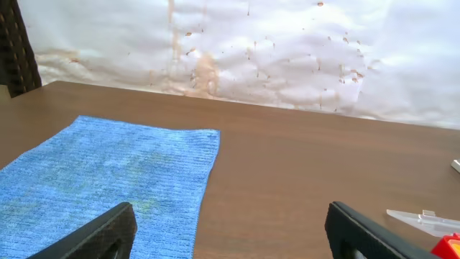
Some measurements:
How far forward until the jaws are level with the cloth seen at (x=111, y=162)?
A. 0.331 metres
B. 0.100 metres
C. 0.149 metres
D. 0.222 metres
D

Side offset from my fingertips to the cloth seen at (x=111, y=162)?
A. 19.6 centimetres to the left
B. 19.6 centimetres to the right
A

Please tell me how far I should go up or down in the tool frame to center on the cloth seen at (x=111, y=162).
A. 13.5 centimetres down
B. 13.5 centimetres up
A

